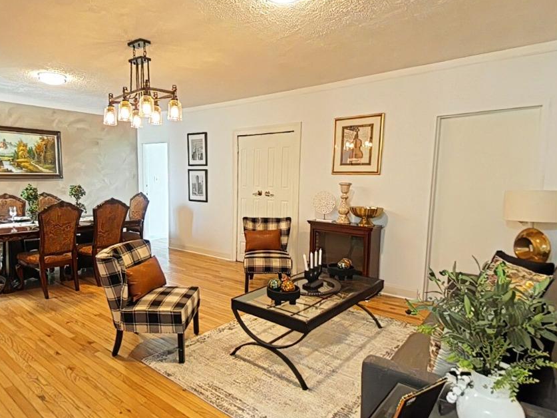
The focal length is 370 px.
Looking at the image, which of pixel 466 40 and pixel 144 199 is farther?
pixel 144 199

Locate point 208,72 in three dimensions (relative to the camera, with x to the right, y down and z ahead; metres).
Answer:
(-0.81, -1.49, 4.01)

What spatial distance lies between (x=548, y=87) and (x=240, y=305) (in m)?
3.20

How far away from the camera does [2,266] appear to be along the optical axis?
12.7 feet

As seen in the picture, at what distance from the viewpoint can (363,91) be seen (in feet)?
14.6

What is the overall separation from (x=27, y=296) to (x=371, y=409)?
3.83 metres

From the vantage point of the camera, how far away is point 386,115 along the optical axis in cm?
432

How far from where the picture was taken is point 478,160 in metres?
3.97

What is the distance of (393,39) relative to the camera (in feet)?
10.6

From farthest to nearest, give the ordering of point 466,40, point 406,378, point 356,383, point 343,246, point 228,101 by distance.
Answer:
point 228,101
point 343,246
point 466,40
point 356,383
point 406,378

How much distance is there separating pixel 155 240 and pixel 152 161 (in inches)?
66.8

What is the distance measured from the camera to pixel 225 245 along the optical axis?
593 centimetres

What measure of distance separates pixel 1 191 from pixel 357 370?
5271 mm

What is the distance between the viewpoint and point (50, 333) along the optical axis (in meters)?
2.88

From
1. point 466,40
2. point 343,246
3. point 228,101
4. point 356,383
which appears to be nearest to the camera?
point 356,383

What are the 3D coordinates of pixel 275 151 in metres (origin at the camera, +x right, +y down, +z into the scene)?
(-0.10, -0.80, 5.24)

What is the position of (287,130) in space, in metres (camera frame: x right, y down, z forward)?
(0.05, -1.05, 5.08)

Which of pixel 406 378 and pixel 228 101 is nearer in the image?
pixel 406 378

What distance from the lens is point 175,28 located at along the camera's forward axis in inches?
108

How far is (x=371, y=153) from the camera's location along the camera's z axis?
4.45 m

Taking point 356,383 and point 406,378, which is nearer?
point 406,378

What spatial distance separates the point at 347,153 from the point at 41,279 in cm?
380

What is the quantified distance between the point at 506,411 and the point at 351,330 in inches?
88.7
